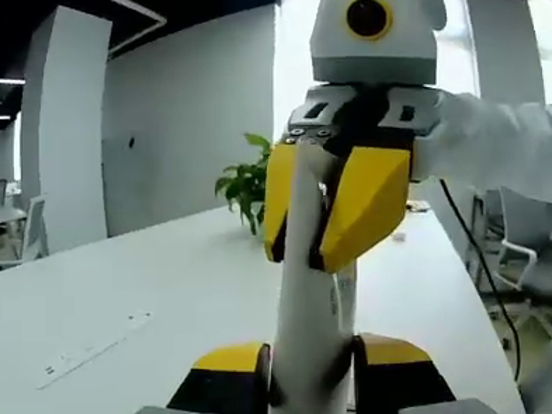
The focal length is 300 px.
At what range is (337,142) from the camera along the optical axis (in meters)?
0.13

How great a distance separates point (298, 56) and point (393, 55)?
2.69 metres

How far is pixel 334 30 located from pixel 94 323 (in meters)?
0.57

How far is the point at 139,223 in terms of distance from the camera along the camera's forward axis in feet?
10.92

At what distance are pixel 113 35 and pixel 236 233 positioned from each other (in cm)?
374.4

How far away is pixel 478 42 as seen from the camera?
1.80 m

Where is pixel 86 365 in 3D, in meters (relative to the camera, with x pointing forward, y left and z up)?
(0.326, 0.286, -0.232)

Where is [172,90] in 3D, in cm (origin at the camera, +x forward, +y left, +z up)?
(297.1, 117.3, 126.9)

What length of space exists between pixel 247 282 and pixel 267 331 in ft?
0.69

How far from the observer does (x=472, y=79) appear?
192.3 cm

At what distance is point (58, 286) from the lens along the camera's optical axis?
572mm

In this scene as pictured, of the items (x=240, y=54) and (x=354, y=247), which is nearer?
(x=354, y=247)

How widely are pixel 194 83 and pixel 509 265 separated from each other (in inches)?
125.36

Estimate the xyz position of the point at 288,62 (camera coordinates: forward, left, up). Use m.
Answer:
(2.536, -0.094, 1.343)

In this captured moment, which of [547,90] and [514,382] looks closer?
[514,382]

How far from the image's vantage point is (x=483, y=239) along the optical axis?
1752 millimetres

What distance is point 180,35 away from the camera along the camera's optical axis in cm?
288.8

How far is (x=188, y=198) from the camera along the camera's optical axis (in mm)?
3027

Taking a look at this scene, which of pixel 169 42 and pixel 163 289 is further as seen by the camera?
pixel 169 42

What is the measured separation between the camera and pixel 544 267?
3.795 feet

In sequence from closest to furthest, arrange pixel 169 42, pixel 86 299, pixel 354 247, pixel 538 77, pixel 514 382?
pixel 354 247, pixel 514 382, pixel 86 299, pixel 538 77, pixel 169 42

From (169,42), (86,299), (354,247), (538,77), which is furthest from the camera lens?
(169,42)

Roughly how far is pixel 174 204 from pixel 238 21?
6.703 feet
